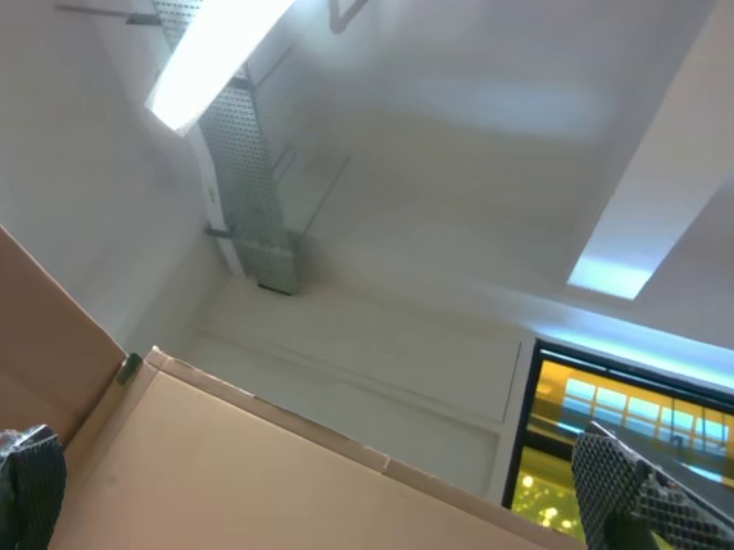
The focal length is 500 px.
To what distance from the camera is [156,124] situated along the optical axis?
2491mm

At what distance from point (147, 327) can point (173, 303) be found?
21.8 cm

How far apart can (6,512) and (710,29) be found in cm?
167.2

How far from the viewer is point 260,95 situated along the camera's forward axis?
2.26 metres

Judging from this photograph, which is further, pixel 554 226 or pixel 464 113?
pixel 554 226

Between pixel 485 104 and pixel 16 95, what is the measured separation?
192.6 cm

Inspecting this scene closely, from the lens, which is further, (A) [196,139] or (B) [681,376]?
(B) [681,376]

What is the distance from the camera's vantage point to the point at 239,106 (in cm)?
203.6

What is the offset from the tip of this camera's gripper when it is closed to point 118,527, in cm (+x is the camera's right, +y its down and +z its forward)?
(-40.8, 39.2, 69.8)

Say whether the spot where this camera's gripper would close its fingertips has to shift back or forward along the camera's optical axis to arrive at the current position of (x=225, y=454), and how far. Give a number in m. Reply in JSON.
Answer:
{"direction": "forward", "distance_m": 0.783}

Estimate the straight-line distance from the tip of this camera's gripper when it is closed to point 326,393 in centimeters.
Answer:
279.7

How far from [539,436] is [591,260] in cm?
107.5

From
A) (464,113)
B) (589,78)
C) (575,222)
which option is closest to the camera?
(589,78)

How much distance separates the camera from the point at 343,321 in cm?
304.4

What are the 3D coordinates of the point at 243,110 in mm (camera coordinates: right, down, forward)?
(-522, -694, 2054)

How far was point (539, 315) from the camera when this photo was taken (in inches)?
109.14

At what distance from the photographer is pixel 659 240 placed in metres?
1.98

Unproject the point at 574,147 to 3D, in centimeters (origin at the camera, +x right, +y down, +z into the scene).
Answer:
(89.5, -55.6, 224.0)

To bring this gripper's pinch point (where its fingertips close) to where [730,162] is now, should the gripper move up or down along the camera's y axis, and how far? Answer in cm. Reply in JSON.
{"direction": "up", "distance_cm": 37.7}

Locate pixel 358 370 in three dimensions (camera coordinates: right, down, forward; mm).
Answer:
(-55, 550, 2873)

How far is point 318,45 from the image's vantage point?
7.410 feet

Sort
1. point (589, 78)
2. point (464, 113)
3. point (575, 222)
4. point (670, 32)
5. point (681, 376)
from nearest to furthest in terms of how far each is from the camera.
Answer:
point (670, 32)
point (589, 78)
point (464, 113)
point (575, 222)
point (681, 376)

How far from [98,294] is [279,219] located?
1007 mm

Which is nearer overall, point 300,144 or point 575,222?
point 575,222

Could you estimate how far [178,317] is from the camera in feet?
9.46

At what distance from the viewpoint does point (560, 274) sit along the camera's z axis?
2.65 meters

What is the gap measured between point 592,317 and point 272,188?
1.74 metres
